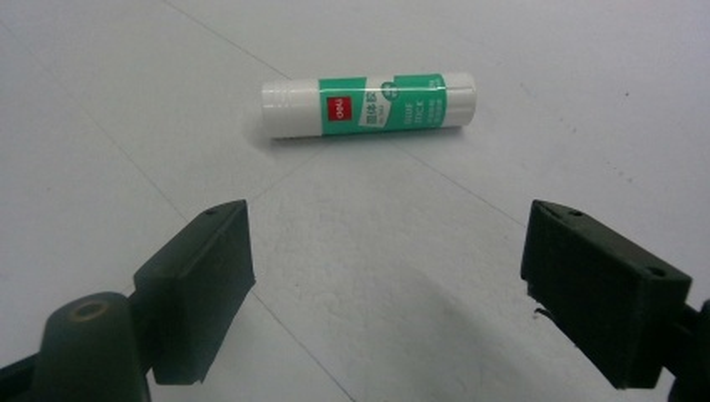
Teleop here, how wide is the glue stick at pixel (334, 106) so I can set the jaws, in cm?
Somewhere near 2.4 cm.
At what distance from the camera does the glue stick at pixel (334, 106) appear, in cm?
It's about 16.0 cm away.
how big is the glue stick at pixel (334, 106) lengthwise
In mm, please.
I'd put the glue stick at pixel (334, 106) at 95 mm.
